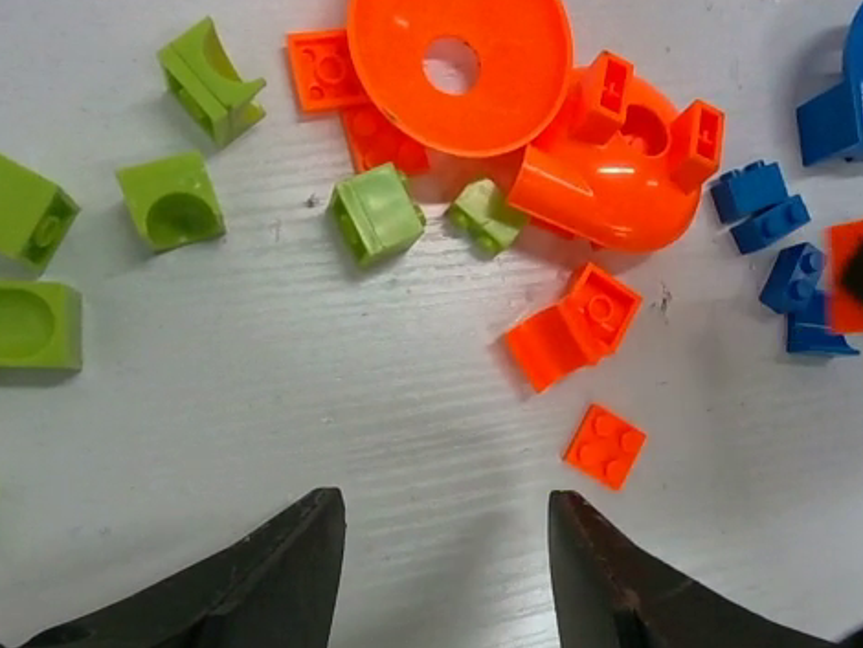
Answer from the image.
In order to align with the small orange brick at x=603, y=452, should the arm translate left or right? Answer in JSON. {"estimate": "right"}
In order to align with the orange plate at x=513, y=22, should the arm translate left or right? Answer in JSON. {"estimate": "right"}
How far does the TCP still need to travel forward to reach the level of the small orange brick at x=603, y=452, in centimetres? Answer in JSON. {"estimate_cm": 2.4}
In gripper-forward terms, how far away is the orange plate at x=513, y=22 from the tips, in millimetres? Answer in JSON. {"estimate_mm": 83}
